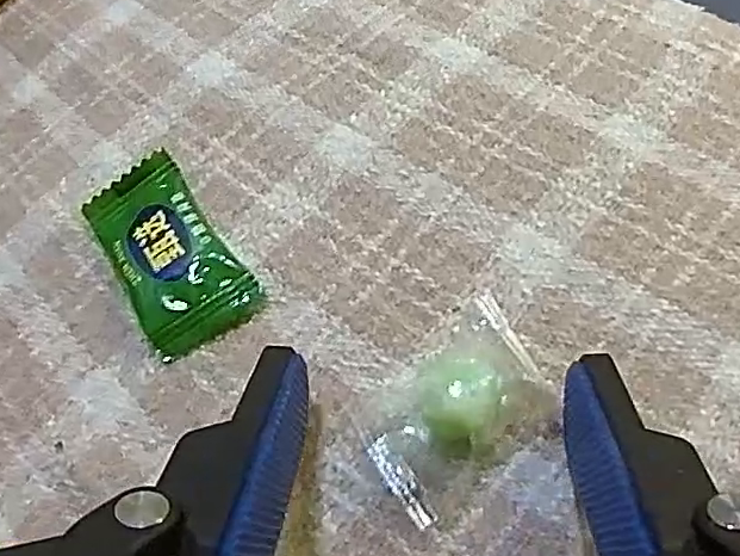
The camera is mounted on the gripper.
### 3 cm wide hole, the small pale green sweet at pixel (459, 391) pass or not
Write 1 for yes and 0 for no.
1

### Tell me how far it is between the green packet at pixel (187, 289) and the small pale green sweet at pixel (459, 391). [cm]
The distance is about 5.8 cm.

